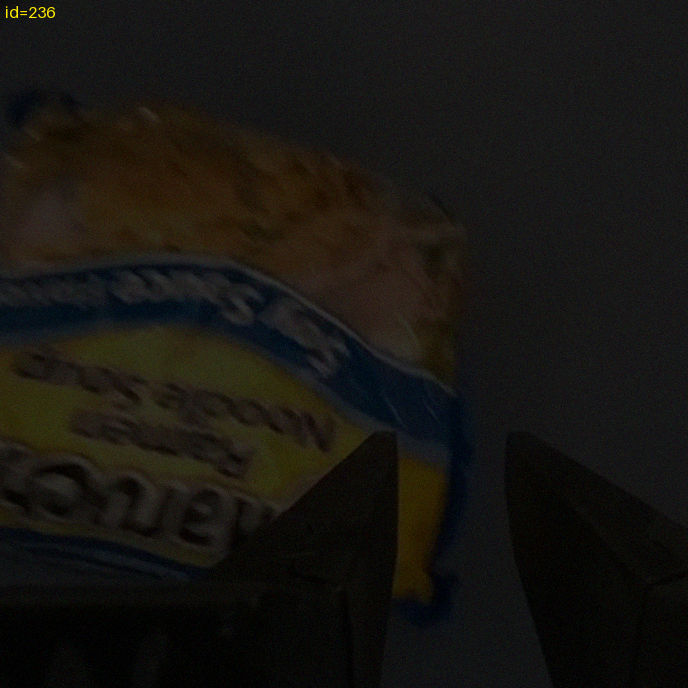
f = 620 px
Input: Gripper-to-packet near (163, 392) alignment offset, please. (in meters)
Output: Left 0.058m, up 0.004m
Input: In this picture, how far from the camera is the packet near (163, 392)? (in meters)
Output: About 0.126m
